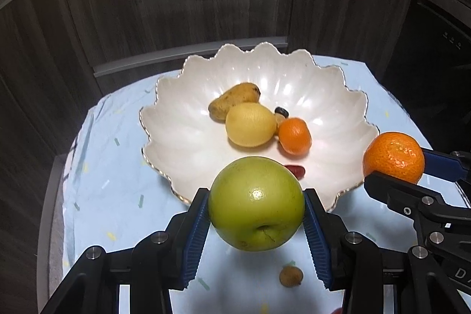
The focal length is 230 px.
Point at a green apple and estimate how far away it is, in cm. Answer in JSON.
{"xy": [255, 199], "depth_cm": 9.3}
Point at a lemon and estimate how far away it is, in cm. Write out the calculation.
Location: (251, 124)
Edge pixels: (225, 124), (276, 124)
Size in the image = 276 - 225 = 51 px
Real size ≈ 6.1 cm
Distance = focal length * real size / size in the image = 230 * 6.1 / 51 = 27.5 cm
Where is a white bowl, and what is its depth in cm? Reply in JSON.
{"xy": [188, 148], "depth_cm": 28.8}
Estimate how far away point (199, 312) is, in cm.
17.2
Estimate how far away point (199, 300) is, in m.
0.180
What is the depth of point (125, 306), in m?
0.161
